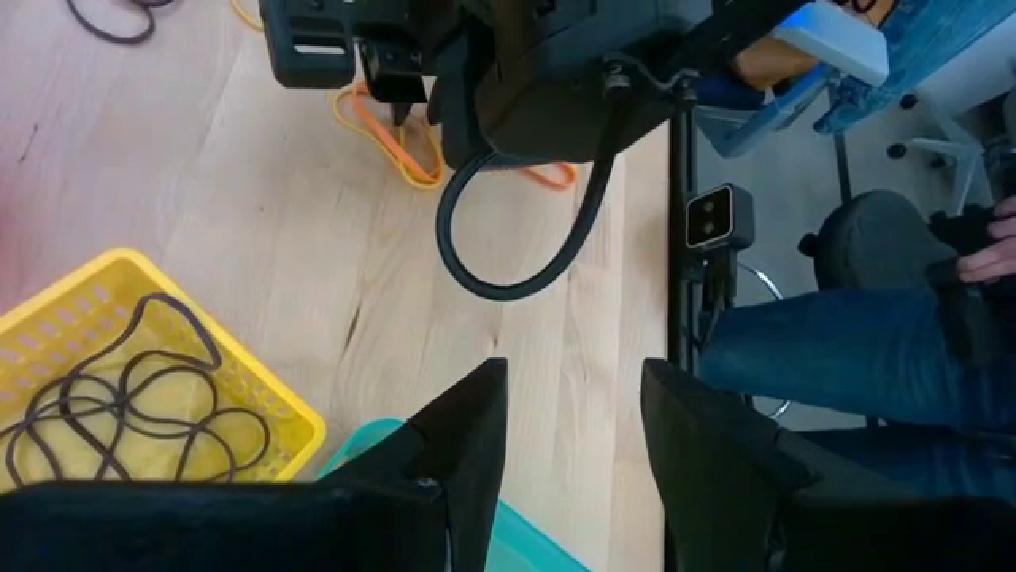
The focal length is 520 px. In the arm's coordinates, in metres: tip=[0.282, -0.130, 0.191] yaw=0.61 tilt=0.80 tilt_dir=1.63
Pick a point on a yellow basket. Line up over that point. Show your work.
Yellow basket: at (65, 324)
Where the gripper would land: (356, 426)
Error right in the image ≈ -0.124 m
Error up in the image ≈ 0.033 m
Image right, in the arm's axes = (cos(yaw), sin(yaw)) = (cos(0.61), sin(0.61)) = (0.820, 0.573)
Image up, in the arm's axes = (-sin(yaw), cos(yaw)) = (-0.573, 0.820)
Move = error right * image right + error up * image up = -0.124 * (0.820, 0.573) + 0.033 * (-0.573, 0.820) = (-0.121, -0.044) m
Target = tip + move = (0.282, -0.130) + (-0.121, -0.044) = (0.161, -0.174) m
Distance to move = sqrt((-0.121)^2 + (-0.044)^2) = 0.129 m
Lined up before moving (within 0.02 m)? 0.129 >= 0.02, so no
